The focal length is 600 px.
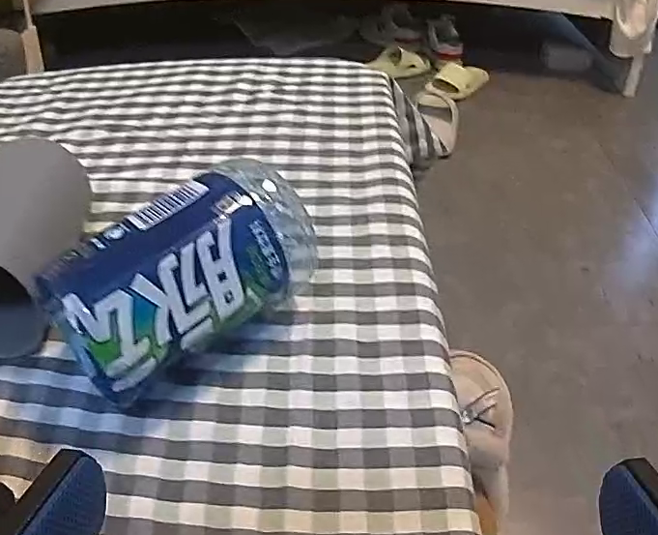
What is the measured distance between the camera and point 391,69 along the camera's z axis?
1653 millimetres

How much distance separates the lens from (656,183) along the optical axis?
131.8 centimetres

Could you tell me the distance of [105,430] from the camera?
231 millimetres

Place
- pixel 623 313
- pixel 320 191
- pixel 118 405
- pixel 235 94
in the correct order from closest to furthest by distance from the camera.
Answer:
pixel 118 405
pixel 320 191
pixel 235 94
pixel 623 313

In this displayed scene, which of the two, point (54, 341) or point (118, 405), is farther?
point (54, 341)

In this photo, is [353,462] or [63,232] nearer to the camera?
[353,462]

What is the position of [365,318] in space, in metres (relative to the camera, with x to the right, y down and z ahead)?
(0.017, 0.024, 0.281)

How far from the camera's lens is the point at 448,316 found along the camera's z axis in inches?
38.91

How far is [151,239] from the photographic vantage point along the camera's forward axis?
8.80 inches

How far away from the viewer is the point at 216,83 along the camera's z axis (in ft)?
1.559

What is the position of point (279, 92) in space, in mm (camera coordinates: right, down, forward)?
(-40, -141, 463)

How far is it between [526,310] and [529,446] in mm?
277

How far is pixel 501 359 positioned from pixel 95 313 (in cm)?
81.6

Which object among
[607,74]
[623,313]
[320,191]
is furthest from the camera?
[607,74]

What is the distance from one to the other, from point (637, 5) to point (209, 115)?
1555 mm

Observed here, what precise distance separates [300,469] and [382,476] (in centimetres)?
3.2

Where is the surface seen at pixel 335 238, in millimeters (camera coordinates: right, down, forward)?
(4, -16, 326)

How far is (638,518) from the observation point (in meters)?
0.086

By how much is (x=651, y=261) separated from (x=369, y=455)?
1.097 metres

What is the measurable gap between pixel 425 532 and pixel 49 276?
0.557 feet

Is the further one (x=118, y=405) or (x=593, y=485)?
(x=593, y=485)

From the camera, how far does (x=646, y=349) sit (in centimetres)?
93.3

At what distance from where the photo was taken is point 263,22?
1889mm
